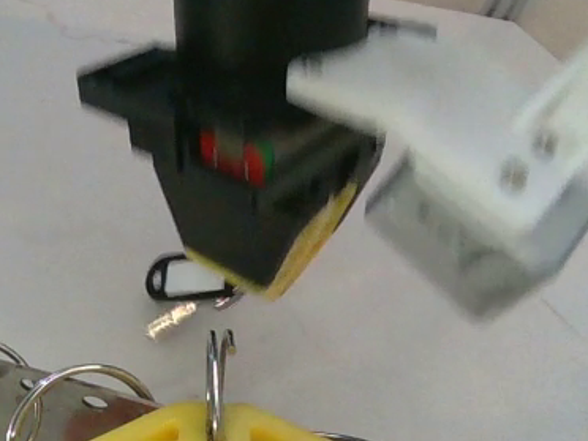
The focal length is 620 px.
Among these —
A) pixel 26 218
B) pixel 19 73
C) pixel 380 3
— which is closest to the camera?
pixel 26 218

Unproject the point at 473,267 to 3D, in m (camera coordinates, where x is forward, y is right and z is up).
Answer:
(0.155, 0.042, -0.011)

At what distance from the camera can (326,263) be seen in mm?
340

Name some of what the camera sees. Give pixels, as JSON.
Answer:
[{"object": "keyring", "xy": [214, 375]}]

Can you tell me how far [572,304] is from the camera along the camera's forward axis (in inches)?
15.35

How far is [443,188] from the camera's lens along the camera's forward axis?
0.494 feet

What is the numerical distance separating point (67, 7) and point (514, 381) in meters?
0.40

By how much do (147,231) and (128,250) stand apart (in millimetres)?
18

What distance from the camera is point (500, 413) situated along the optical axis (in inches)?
11.94

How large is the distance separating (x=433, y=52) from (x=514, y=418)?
7.90 inches

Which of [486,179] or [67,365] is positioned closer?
[486,179]

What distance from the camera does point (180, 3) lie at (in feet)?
0.55

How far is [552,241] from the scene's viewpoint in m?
0.14

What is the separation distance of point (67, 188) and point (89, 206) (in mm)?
17

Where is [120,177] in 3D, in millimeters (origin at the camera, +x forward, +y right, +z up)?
(334, -96, 24)

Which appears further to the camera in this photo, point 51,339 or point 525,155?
point 51,339

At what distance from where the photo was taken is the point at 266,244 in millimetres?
193

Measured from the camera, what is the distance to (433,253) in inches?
6.24
